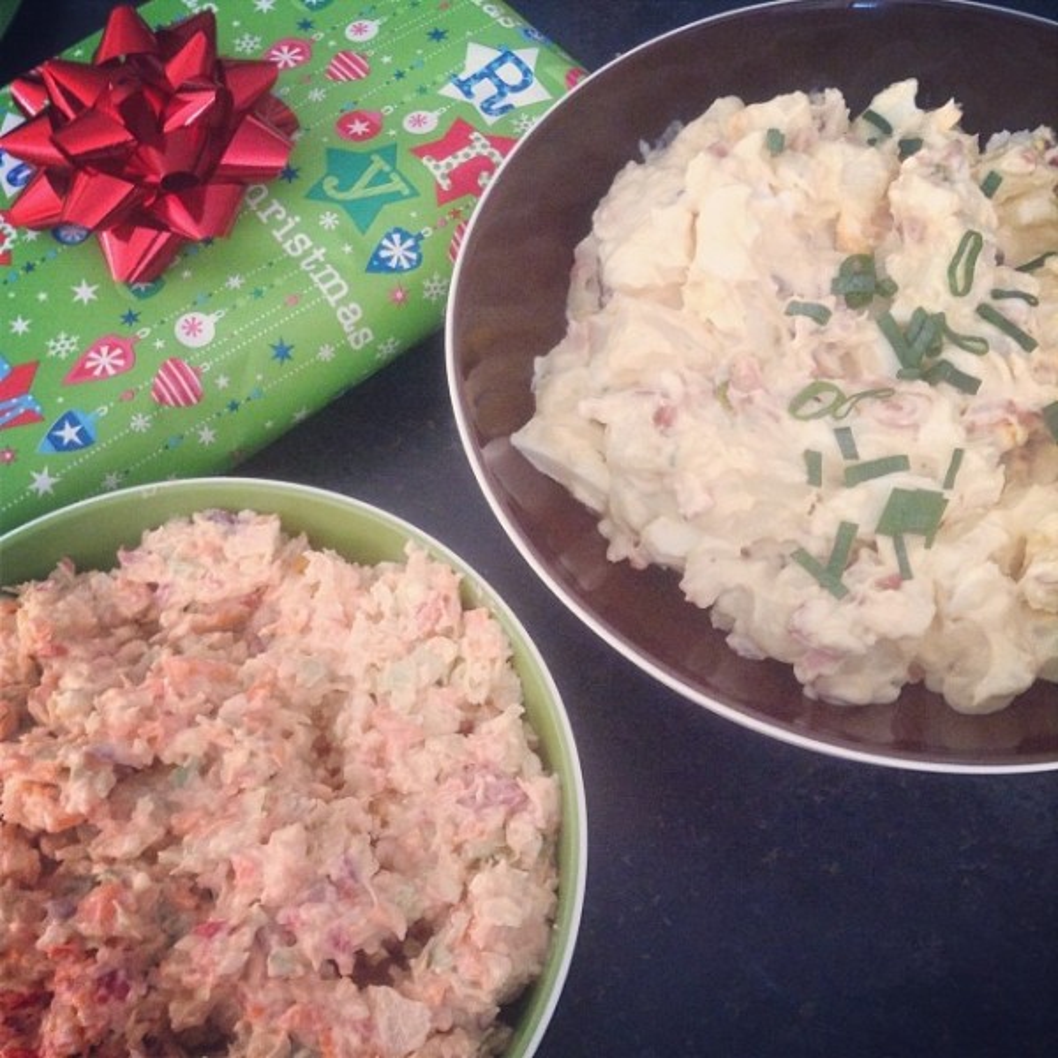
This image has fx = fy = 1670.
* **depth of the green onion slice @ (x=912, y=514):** 607 mm.
